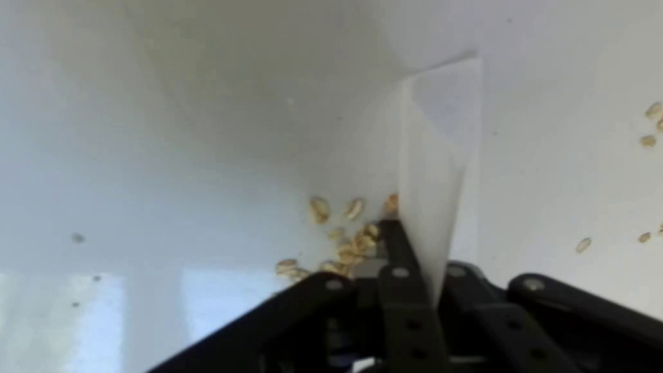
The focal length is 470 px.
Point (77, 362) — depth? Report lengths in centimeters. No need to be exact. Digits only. 14
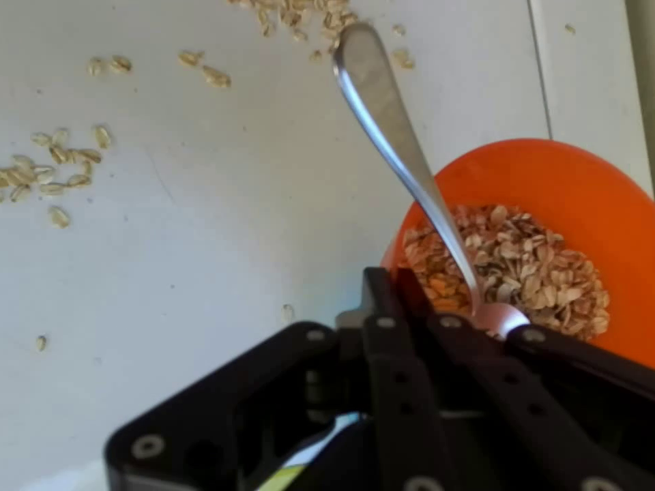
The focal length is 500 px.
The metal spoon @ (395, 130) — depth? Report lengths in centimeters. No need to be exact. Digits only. 15
